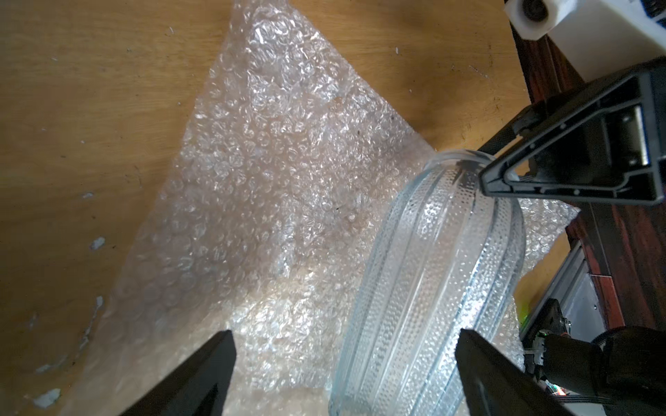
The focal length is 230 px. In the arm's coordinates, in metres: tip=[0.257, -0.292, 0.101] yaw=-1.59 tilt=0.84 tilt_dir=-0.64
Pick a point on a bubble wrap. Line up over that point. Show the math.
Bubble wrap: pixel (299, 156)
Spot straight below the gripper: (270, 303)
Gap right in the image ~ 0.017 m
Gap up in the image ~ 0.106 m
Image right, in the arm's axes = (cos(yaw), sin(yaw)) = (cos(-1.59), sin(-1.59)) = (-0.019, -1.000)
Image up, in the arm's axes = (-sin(yaw), cos(yaw)) = (1.000, -0.019)
Move = gap right * image right + gap up * image up = 0.017 * (-0.019, -1.000) + 0.106 * (1.000, -0.019) = (0.106, -0.019) m
Target = tip + move = (0.257, -0.292) + (0.106, -0.019) = (0.363, -0.311) m
Distance to move = sqrt(0.106**2 + (-0.019)**2) = 0.108 m
Lined up before the move (within 0.02 m)? 0.108 >= 0.02, so no
